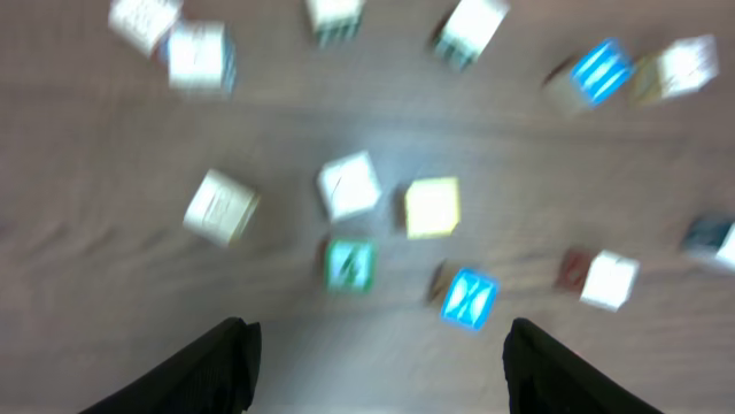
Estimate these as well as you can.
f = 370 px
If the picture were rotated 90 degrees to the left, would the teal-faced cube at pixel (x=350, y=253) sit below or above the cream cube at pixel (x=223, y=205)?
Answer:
above
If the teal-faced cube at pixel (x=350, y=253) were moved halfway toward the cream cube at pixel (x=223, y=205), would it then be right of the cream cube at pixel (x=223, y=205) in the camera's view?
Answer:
yes
